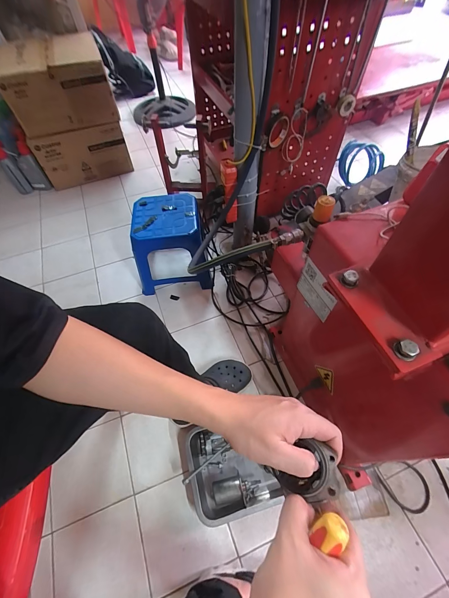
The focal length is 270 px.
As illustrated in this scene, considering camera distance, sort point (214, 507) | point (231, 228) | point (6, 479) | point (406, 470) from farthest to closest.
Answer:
point (231, 228)
point (406, 470)
point (214, 507)
point (6, 479)

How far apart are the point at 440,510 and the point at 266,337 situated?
599 mm

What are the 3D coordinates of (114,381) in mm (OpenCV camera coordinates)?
(-113, 85, 276)

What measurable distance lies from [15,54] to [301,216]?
59.44 inches

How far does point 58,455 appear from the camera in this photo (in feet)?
1.153

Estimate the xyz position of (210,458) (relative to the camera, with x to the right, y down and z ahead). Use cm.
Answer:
(-3.7, 41.1, 69.1)

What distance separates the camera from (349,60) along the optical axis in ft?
2.456

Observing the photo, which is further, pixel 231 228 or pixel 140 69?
pixel 140 69

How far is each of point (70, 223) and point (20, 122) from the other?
1.485 ft

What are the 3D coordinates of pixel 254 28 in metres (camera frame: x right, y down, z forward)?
(0.058, -0.527, 0.521)

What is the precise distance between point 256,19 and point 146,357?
65.2 centimetres

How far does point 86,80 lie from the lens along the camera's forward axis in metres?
1.108

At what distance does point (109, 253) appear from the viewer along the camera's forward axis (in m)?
1.153

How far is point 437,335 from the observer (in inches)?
11.97

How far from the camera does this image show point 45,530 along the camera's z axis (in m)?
0.653

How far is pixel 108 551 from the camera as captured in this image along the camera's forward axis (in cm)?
63.4

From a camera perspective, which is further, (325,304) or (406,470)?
(406,470)

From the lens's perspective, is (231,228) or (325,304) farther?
(231,228)

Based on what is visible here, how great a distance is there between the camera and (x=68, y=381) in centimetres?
27.6

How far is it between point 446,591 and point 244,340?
720 mm

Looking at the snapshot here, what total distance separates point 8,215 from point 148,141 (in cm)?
88.7

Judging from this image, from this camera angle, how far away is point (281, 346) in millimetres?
854

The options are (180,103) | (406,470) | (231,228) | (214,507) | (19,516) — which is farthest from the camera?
(180,103)
